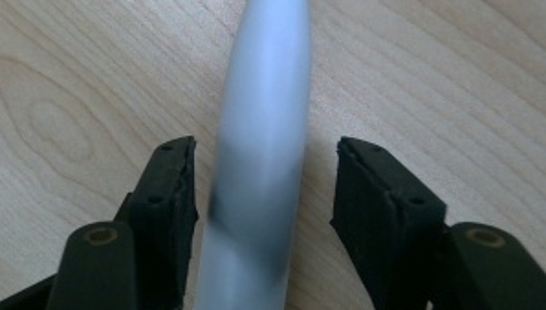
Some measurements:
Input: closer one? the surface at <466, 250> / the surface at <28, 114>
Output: Of the surface at <466, 250> and the surface at <28, 114>, the lower depth value goes to the surface at <466, 250>.
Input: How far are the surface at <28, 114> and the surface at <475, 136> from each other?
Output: Measured in 3D, the distance from the surface at <28, 114> to the surface at <475, 136> is 138 mm.
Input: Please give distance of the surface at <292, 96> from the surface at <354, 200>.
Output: A straight line from the surface at <292, 96> to the surface at <354, 200> would be 35 mm long.
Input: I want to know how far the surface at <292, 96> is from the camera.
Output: The camera depth at the surface at <292, 96> is 109 mm.
